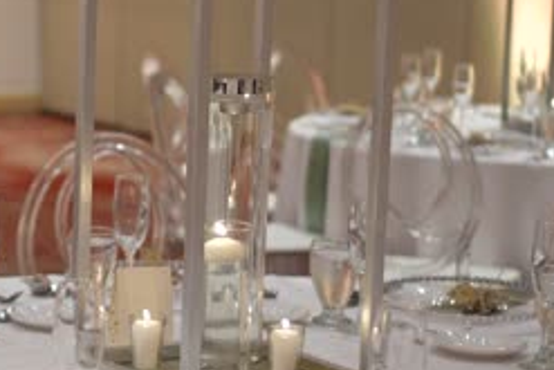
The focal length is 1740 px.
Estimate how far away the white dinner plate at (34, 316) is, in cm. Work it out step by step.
Opposite edges: (9, 314), (54, 314)
Actual size ≈ 6.7 cm
Apparent size = 54 − 9 = 45 px
Depth = focal length × actual size ÷ apparent size = 1740 × 6.7 ÷ 45 = 259.1 cm
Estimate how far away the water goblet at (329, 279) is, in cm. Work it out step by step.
Opposite edges: (332, 239), (331, 328)
Actual size ≈ 13.4 cm
Apparent size = √((332 − 331)² + (328 − 239)²) = 89 px
Depth = focal length × actual size ÷ apparent size = 1740 × 13.4 ÷ 89 = 262.0 cm
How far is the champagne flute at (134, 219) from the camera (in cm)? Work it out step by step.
Opposite edges: (131, 173), (131, 266)
Actual size ≈ 14.5 cm
Apparent size = 266 − 173 = 93 px
Depth = focal length × actual size ÷ apparent size = 1740 × 14.5 ÷ 93 = 271.3 cm
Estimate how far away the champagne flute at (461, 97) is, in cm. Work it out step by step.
Opposite edges: (466, 62), (459, 131)
Actual size ≈ 22.1 cm
Apparent size = √((466 − 459)² + (131 − 62)²) = 69 px
Depth = focal length × actual size ÷ apparent size = 1740 × 22.1 ÷ 69 = 557.3 cm
